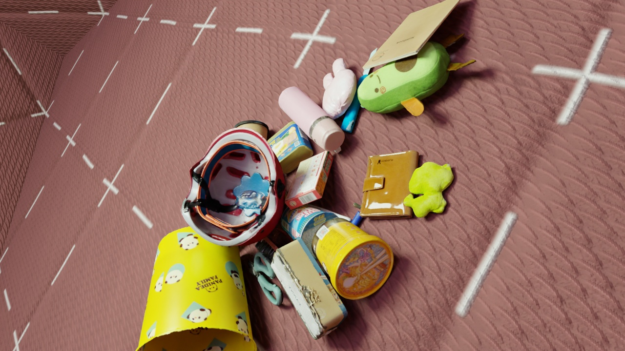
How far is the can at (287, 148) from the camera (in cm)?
106.7
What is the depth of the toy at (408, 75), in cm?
89.0
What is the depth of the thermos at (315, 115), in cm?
101.5
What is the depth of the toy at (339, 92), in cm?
103.1
